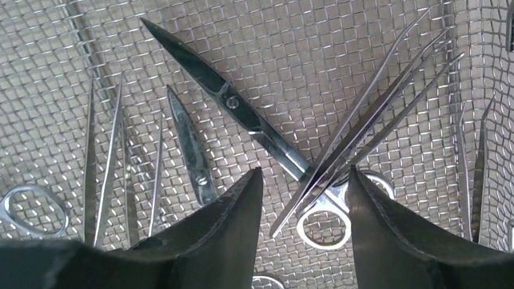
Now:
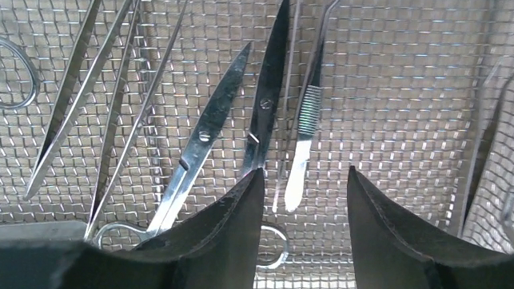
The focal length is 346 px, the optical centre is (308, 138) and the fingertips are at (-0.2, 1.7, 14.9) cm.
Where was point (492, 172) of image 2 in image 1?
[493, 197]
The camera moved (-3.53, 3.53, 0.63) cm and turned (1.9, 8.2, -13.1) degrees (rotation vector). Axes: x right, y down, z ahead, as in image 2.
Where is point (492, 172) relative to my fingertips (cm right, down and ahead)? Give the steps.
In image 1: (493, 197)
Lens distortion: small
With the camera's turn undone = (493, 197) rotated by (-1.9, -8.2, 13.1) degrees = (417, 238)
Disparity in x = 417 − 492 = -75 px
Pixels from centre = 417 − 308 = 109 px
Depth = (focal length × move right − pixels from centre × move ahead) / disparity = (346 × (-3.53) − 109 × 0.63) / (-75) = (-1221.38 − 68.67) / (-75) = -1290.05 / (-75) = 17.2 cm
Right of the camera ≈ 9.3 cm
Down from the camera ≈ 1.7 cm
Offset = (right, down, depth) − fingertips = (9.3, 1.7, 17.2) − (-0.2, 1.7, 14.9) = (9.5, 0.0, 2.3) cm
Is that point where the fingertips would close? no
